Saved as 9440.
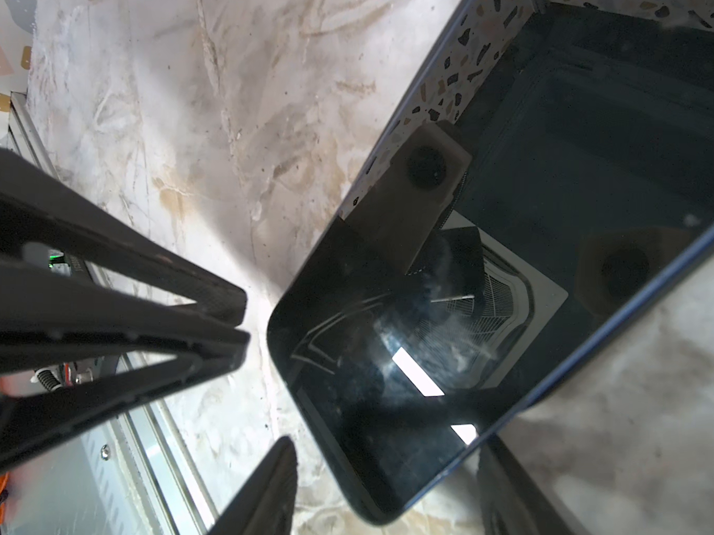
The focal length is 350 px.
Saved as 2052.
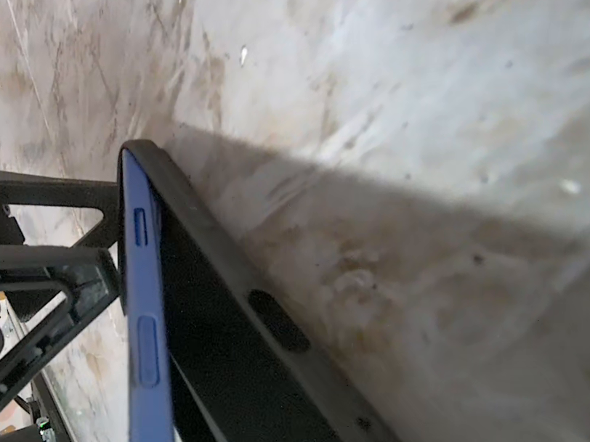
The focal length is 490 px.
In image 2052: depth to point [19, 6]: 307 mm.
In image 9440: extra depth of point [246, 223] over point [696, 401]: 98 mm.
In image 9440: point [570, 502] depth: 83 mm.
